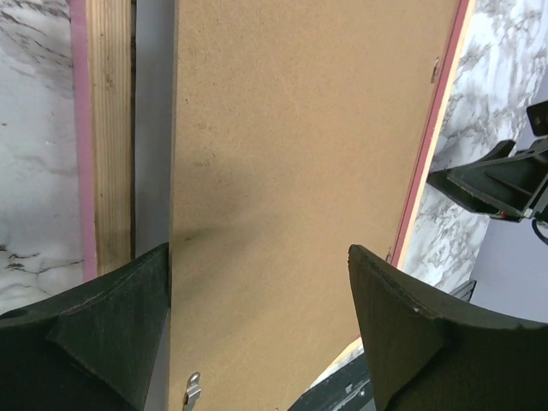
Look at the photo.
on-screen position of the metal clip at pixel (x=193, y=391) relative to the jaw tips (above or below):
Below
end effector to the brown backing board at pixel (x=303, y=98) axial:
83 millimeters
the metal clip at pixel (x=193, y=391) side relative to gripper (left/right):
Left
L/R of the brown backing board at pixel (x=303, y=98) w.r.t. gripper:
Right
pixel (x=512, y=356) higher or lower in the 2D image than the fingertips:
Lower
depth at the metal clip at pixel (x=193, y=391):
185 millimeters
